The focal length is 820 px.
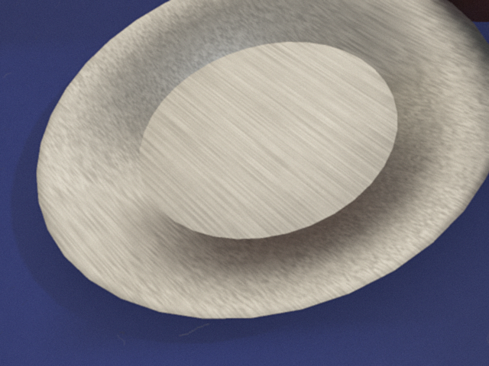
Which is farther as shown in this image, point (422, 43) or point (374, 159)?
point (422, 43)

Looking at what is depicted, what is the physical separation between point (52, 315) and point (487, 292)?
0.605 feet

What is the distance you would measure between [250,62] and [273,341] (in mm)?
164

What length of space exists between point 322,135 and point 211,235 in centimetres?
7.2

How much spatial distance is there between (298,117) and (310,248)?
0.268ft

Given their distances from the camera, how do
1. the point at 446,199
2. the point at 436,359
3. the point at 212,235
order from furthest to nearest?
the point at 212,235 > the point at 446,199 > the point at 436,359

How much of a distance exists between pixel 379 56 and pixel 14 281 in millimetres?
206

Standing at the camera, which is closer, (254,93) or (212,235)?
(212,235)

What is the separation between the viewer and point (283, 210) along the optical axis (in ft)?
1.187

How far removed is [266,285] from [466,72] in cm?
13.8

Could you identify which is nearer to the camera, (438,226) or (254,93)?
(438,226)

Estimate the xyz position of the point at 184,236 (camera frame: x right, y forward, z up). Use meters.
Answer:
(-0.027, 0.363, -0.024)

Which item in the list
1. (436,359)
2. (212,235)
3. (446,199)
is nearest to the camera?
(436,359)

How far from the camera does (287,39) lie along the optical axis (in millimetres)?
433

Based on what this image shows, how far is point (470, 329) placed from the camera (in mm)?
309

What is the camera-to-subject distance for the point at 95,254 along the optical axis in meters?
0.356

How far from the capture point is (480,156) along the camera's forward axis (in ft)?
1.111

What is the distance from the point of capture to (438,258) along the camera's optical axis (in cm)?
33.2

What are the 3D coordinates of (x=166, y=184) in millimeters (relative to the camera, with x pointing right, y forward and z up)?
(-37, 388, -1)

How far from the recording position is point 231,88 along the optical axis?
42.0 cm

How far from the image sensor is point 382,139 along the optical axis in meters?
0.374

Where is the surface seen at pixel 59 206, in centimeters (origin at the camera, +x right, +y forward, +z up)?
(-8.6, 37.9, -1.1)

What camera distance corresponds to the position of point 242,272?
1.104 ft
